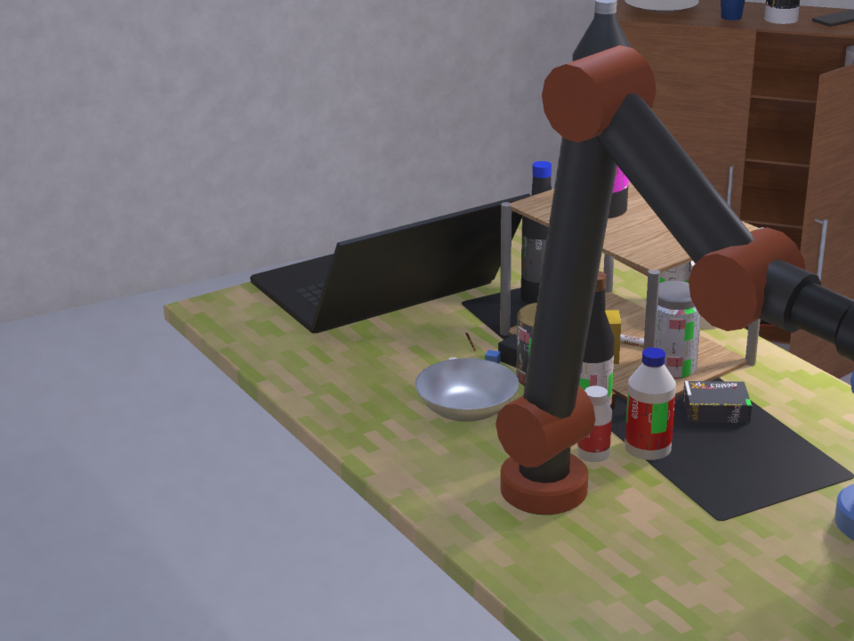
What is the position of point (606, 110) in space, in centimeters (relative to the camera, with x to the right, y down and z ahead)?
(19.1, -22.3, 157.4)

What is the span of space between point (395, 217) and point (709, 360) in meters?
2.779

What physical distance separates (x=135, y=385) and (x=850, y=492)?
2602 mm

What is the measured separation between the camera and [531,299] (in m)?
2.396

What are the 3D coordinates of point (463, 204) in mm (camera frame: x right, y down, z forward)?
(125, -393, 5014)

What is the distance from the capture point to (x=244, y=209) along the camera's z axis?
15.242 feet

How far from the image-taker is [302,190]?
4.712m

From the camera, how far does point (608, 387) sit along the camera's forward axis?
201.1 cm

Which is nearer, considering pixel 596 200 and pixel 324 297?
pixel 596 200

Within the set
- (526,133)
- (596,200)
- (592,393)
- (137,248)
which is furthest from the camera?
(526,133)

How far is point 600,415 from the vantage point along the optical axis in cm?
195.0

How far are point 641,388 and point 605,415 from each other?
60 millimetres

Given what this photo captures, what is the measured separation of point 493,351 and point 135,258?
2.541m

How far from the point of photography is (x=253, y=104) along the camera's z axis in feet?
14.810

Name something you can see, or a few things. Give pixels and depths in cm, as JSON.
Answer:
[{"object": "jar", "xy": [678, 328], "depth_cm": 211.8}, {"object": "bottle", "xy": [650, 408], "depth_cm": 194.4}]

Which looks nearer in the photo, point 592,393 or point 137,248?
point 592,393

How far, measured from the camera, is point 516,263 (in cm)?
254.3

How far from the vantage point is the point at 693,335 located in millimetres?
2132
